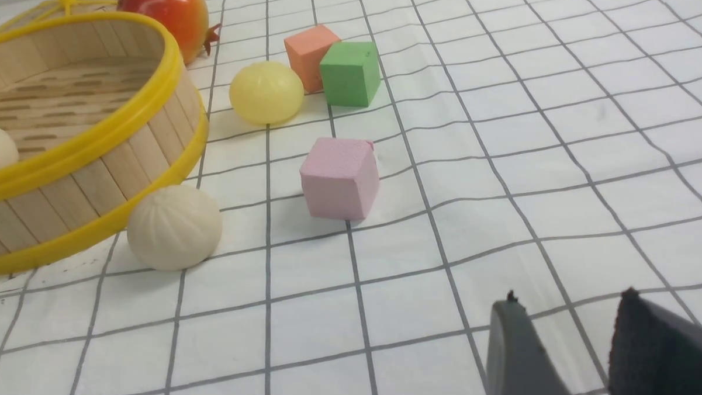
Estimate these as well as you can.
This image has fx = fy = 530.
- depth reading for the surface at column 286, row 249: 13 inches
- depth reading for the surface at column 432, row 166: 14 inches
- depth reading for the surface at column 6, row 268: 13 inches
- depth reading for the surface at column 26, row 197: 12 inches
